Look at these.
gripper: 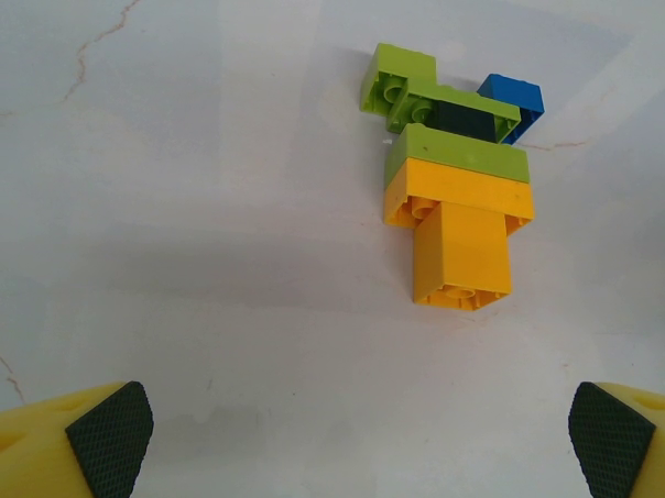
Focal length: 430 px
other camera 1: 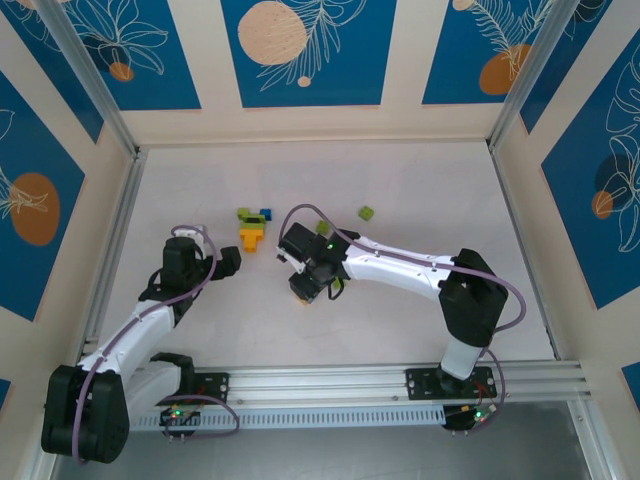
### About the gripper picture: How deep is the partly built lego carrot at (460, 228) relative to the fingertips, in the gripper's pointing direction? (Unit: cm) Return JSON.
{"result_cm": 10.0}

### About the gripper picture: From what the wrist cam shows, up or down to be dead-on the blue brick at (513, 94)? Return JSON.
{"result": "up"}

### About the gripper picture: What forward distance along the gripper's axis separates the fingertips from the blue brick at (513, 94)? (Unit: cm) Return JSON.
{"result_cm": 17.1}

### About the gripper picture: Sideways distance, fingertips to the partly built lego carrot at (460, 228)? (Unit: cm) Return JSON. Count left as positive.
{"left_cm": -4.4}

